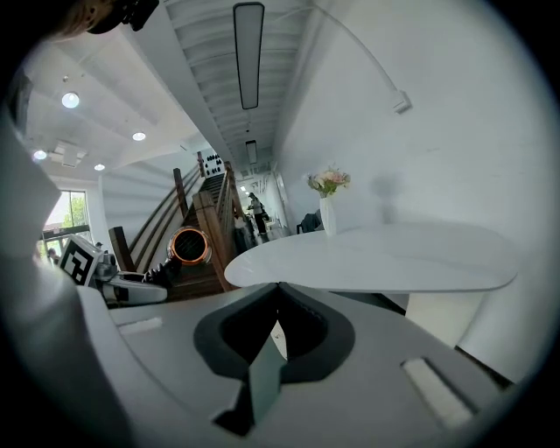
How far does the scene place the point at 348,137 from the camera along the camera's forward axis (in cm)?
78.3

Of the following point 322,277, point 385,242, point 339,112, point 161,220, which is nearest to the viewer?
point 322,277

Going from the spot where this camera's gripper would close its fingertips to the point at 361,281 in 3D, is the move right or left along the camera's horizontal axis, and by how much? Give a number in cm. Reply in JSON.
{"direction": "right", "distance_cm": 19.1}

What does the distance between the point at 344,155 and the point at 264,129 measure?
209.3cm

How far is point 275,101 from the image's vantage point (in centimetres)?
154.6

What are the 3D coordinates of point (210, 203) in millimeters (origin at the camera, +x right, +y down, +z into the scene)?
(-623, -167, 1086)

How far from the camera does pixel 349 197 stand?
1.031m

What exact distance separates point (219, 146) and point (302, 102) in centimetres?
172.3

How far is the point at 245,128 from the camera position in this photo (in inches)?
81.74

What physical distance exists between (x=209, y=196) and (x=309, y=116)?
125.9cm

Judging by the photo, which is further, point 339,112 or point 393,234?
point 339,112

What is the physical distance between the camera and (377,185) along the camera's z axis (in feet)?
2.321

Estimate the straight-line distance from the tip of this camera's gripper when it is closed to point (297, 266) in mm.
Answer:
354

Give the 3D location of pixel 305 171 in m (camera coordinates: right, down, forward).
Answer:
(0.344, -0.692, 1.735)

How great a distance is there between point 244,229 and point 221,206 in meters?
0.939

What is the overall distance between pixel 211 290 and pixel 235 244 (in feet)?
3.505

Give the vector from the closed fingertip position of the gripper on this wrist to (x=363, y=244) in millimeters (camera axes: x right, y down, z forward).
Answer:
(317, 31, 338)

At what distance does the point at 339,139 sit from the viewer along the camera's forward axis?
88.6 centimetres

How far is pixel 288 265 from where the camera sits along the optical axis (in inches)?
18.43

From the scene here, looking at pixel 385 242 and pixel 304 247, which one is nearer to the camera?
pixel 385 242

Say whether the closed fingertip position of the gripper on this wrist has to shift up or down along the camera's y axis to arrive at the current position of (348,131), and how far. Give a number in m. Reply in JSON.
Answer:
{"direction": "up", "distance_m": 0.686}

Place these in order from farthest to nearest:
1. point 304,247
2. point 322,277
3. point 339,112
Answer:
point 339,112, point 304,247, point 322,277

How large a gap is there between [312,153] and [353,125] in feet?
2.296

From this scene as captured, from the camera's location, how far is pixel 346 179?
0.541m

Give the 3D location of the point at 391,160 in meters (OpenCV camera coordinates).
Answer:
(0.595, -0.332, 0.549)

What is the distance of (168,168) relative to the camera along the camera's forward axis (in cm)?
253.9

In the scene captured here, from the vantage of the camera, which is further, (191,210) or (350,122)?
(191,210)
